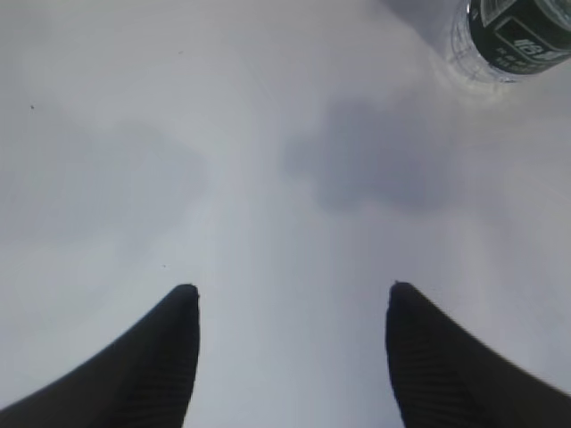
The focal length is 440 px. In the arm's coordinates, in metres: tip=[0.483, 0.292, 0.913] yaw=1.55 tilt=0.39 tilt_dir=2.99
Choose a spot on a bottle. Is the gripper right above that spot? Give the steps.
Bottle: pixel (506, 40)
Going straight down, the gripper lands at: (277, 257)
Error right in the picture ≈ 0.107 m
Error up in the picture ≈ 0.112 m
Picture right, in the arm's axes = (cos(yaw), sin(yaw)) = (cos(1.55), sin(1.55)) = (0.021, 1.000)
Picture up, in the arm's axes = (-sin(yaw), cos(yaw)) = (-1.000, 0.021)
Move = error right · picture right + error up · picture up = 0.107 · (0.021, 1.000) + 0.112 · (-1.000, 0.021) = (-0.110, 0.109) m
Goal = tip + move = (0.483, 0.292) + (-0.110, 0.109) = (0.373, 0.401) m
Length of the move = √((-0.110)² + 0.109²) = 0.155 m
Lined up (within 0.02 m)? 0.155 ≥ 0.02, so no
